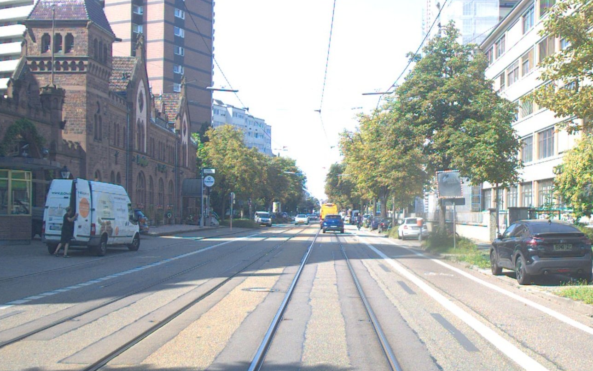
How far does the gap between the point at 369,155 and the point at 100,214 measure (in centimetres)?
3924

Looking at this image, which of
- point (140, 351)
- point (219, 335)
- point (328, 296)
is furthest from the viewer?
point (328, 296)

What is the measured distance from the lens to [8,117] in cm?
3762

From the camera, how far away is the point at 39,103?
45.9 meters

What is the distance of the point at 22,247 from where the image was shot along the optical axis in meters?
29.5

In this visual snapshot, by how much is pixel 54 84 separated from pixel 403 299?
33.2 m

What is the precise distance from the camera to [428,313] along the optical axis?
39.0 feet

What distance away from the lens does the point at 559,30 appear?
1397 cm

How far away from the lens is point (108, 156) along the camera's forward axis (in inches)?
1911

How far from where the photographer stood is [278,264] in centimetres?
2364

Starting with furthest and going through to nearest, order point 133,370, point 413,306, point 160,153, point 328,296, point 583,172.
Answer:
point 160,153 → point 583,172 → point 328,296 → point 413,306 → point 133,370

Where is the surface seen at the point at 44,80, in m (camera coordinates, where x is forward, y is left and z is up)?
(45.94, 15.04, 5.97)

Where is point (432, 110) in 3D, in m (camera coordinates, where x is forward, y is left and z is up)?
(35.20, -6.47, 3.39)

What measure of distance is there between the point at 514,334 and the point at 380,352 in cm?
246

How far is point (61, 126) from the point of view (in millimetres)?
42267

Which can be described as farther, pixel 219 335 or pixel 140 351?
pixel 219 335

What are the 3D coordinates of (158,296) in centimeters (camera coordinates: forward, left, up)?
(1420, 259, -200)

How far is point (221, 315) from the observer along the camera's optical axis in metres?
11.5

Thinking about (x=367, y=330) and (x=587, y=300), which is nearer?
(x=367, y=330)

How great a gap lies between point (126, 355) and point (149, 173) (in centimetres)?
5161

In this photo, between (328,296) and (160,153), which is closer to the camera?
(328,296)

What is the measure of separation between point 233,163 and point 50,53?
35.9 m

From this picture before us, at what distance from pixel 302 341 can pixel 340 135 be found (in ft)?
211
